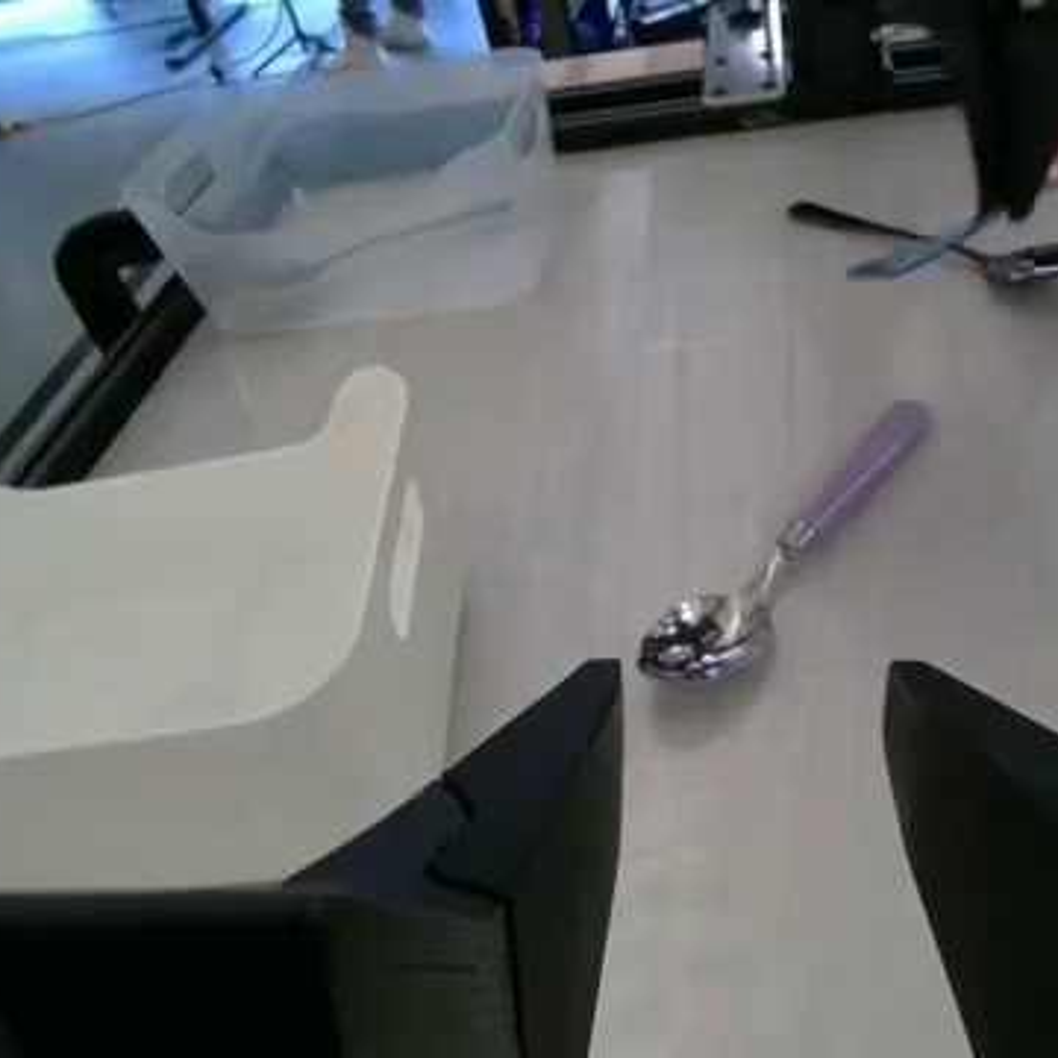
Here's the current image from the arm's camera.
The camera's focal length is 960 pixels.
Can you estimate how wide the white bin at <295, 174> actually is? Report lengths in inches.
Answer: 7.9 in
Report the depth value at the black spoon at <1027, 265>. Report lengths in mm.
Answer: 423 mm
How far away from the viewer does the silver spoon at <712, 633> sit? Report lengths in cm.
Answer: 30.4 cm
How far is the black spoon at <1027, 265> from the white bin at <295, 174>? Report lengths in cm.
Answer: 43.1 cm
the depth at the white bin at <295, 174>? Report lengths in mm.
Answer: 579 mm
